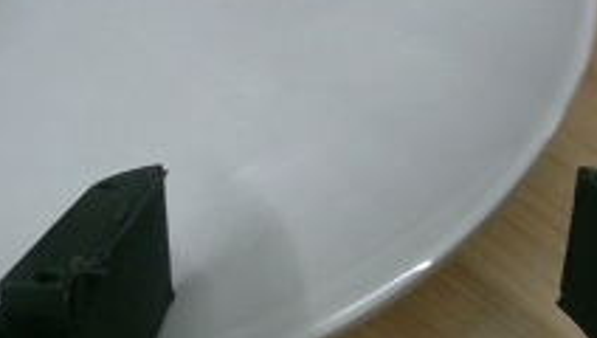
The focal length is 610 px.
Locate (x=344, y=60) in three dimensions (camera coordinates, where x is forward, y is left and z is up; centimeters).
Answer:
(15.0, -1.2, 2.7)

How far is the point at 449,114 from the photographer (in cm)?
12.5

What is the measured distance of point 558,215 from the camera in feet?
0.44

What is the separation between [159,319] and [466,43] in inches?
3.42

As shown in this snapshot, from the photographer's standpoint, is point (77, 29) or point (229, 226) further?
point (77, 29)

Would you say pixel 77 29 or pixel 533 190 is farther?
pixel 77 29

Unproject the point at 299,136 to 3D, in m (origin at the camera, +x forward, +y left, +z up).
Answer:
(0.142, 0.000, 0.008)

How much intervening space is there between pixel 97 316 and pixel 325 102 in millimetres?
89

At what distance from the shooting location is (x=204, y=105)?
6.13 inches

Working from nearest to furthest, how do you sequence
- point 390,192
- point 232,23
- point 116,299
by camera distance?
point 116,299, point 390,192, point 232,23

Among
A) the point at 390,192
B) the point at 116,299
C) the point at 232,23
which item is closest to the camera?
the point at 116,299

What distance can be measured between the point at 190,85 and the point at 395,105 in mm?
57

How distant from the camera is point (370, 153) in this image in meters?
0.13

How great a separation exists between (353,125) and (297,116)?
1.5 cm

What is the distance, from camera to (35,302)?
0.205 feet

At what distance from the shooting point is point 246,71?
15.9 cm

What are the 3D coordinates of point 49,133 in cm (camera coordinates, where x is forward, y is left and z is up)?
(15.7, 6.3, 0.9)

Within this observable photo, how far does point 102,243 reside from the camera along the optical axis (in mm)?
71

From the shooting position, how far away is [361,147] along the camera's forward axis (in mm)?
132

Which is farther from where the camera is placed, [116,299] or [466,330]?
[466,330]

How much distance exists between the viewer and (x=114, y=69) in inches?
6.63

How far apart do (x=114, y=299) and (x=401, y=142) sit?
2.88 inches

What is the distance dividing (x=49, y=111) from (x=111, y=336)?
0.350 ft
